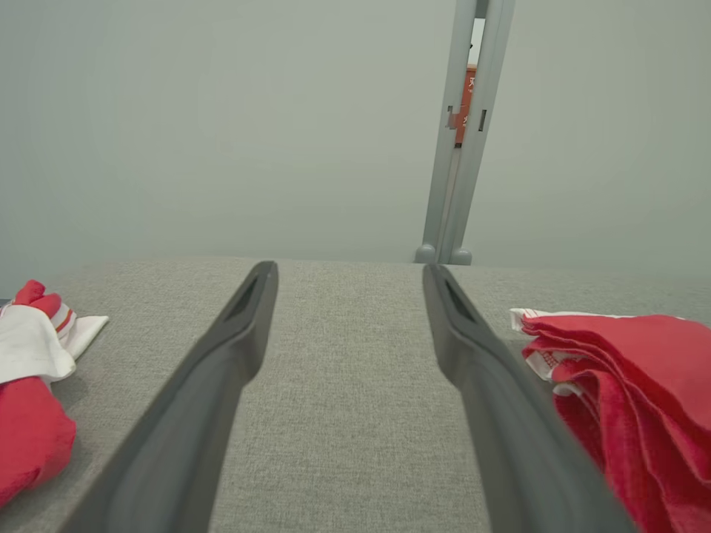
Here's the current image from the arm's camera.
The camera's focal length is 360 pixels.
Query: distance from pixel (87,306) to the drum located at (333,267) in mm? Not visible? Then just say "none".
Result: none
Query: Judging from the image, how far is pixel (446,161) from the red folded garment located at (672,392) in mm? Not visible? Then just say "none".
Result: 539mm
